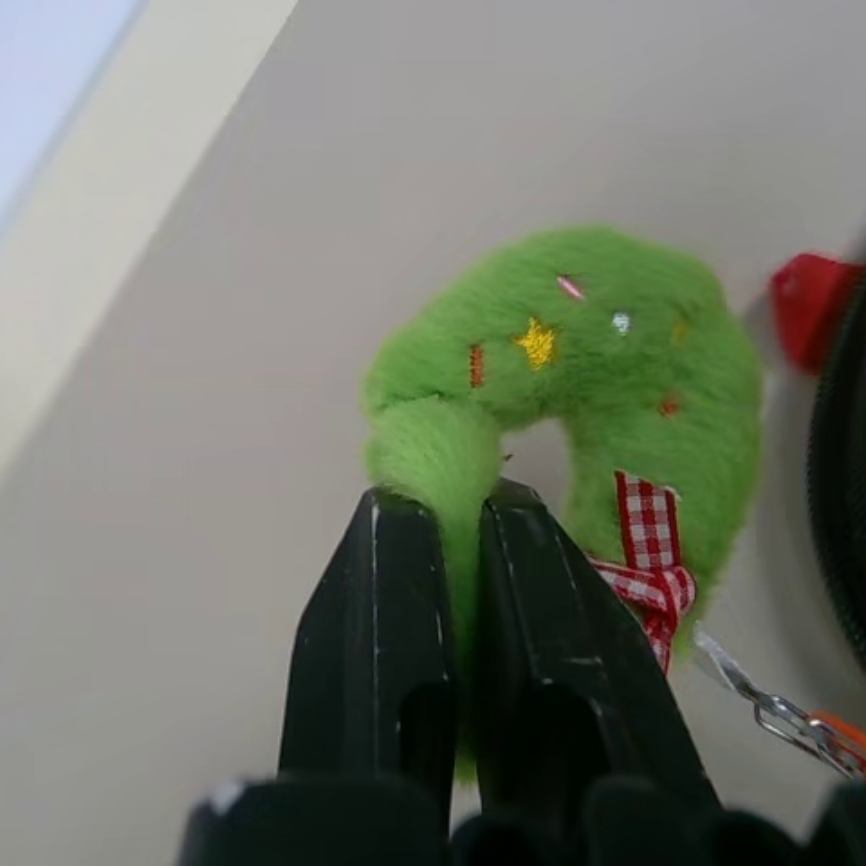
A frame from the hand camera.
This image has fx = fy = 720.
If the robot shifts sideways to the camera's left, does it go toward or away from the green plush wreath charm? away from
Suppose the robot wants the red fabric seen at [810, 289] to leave its view as fast as possible. Should it rotate the camera right or left? left
In a selfie-style mirrored version of this photo, is the red fabric seen at [810, 289] on the right side? no
